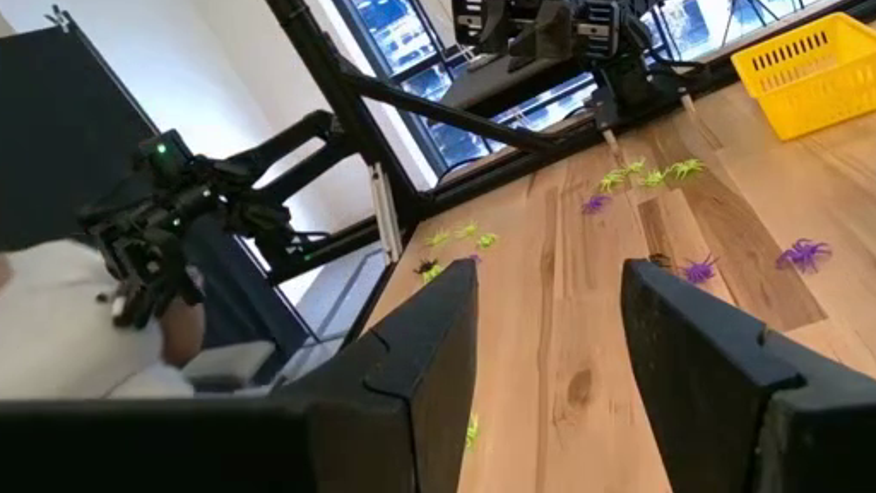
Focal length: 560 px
Operator: Lateral offset, tool tip to the purple spider at (799, 255)?
Robot: right 18.7 cm
Operator: how much further forward from the gripper tips to the purple spider at (799, 255)
Robot: 23.6 cm
